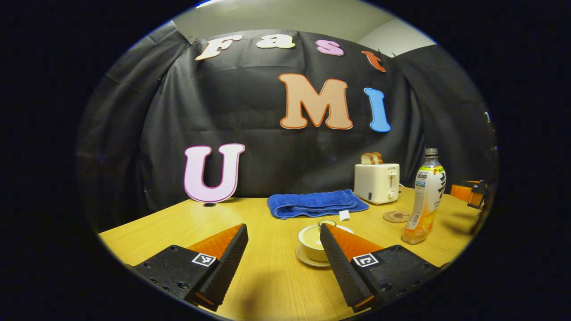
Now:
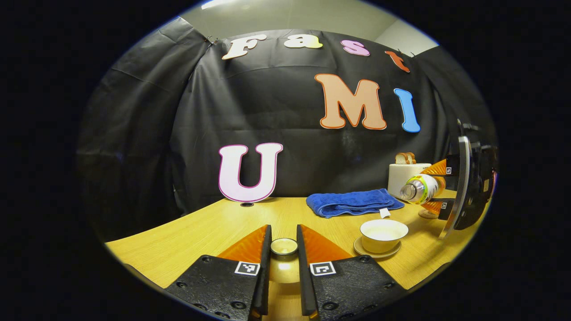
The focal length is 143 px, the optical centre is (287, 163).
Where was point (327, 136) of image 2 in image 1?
[288, 136]
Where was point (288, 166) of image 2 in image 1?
[250, 166]
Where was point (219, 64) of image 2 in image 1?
[192, 65]
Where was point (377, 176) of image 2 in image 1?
[342, 176]
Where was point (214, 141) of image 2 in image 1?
[180, 142]
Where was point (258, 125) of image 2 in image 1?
[222, 126]
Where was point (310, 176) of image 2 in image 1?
[271, 177]
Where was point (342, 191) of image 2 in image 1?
[304, 191]
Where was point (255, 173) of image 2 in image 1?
[218, 173]
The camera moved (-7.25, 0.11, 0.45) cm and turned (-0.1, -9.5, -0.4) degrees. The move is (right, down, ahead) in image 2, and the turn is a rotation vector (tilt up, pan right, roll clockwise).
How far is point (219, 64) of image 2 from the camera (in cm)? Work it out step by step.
Match in image 1: (192, 65)
Lens distortion: too large to triangulate
Estimated depth ≈ 65.9 cm
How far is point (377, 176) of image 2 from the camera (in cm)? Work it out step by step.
Match in image 1: (342, 176)
Lens distortion: too large to triangulate
Estimated depth ≈ 65.7 cm
